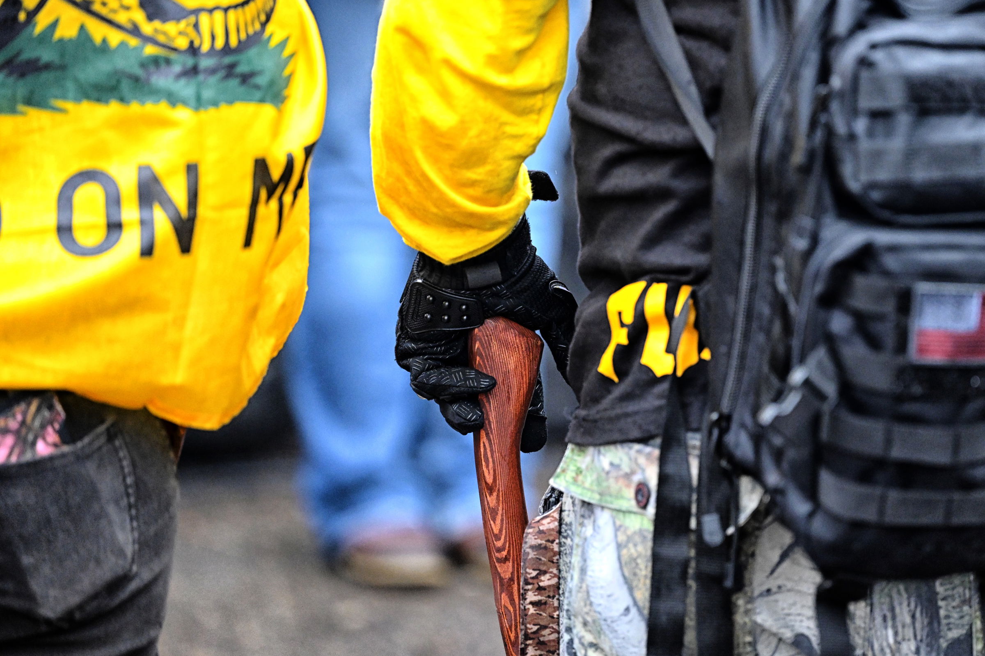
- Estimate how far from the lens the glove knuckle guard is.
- From where the picture was taken, the glove knuckle guard is about 1.39 metres away.
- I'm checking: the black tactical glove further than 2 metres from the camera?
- No
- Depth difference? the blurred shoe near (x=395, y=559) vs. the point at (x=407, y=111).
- In this image, the blurred shoe near (x=395, y=559) is behind the point at (x=407, y=111) by roughly 1.05 metres.
